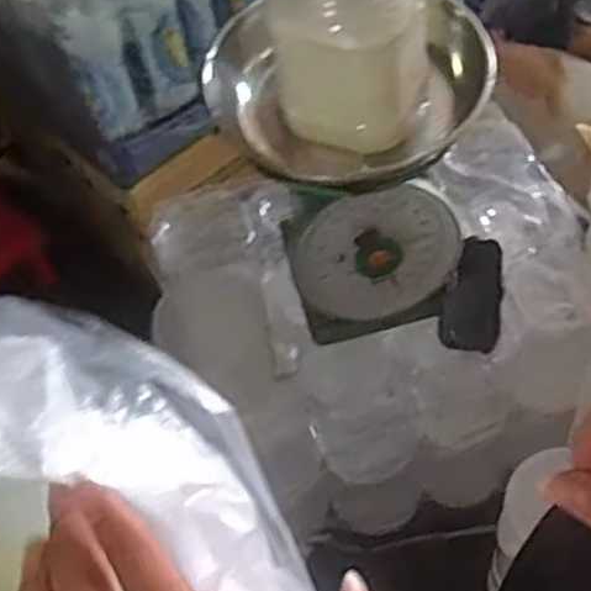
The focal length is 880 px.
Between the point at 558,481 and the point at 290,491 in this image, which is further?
the point at 290,491

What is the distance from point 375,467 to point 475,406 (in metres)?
0.110

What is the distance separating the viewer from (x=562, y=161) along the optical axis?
1.146 m

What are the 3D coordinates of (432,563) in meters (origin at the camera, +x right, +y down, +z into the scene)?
(0.113, 0.222, 0.709)

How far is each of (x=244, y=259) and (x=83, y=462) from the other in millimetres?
575

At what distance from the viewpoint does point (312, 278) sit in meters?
0.703

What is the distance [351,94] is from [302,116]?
0.049m

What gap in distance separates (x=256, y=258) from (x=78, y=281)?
42.4 cm

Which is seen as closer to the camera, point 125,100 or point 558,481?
point 558,481

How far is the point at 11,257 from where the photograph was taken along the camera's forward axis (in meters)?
1.178

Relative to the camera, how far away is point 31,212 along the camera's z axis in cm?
118.6

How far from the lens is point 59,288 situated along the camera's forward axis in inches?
47.08

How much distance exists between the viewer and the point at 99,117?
919 millimetres

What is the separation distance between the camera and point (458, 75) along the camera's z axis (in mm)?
634

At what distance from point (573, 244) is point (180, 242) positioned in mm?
377

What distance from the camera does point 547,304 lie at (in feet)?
2.386

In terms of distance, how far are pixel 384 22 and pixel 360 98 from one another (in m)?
0.051

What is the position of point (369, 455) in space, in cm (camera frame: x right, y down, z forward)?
(7.1, 15.1, 81.9)

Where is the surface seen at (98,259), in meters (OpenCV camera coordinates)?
(-0.254, -0.046, 1.204)

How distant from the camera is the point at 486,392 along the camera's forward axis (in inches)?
31.84
